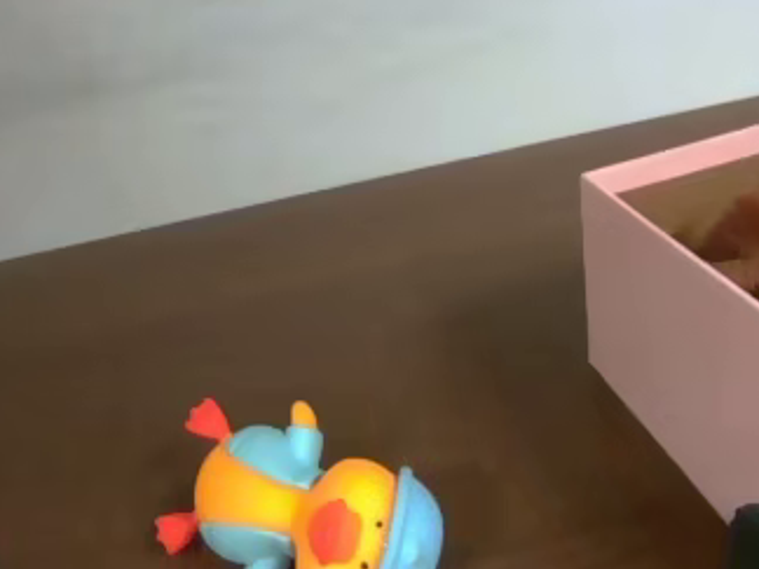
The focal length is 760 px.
[request] which way sideways does the orange-and-blue duck at (x=308, y=528) need to go in the picture to line up with the gripper?
[reply] right
[request] Does pushing the gripper 100 mm ahead make its fingertips undershoot the orange-and-blue duck at (x=308, y=528)? Yes or no?
[reply] yes
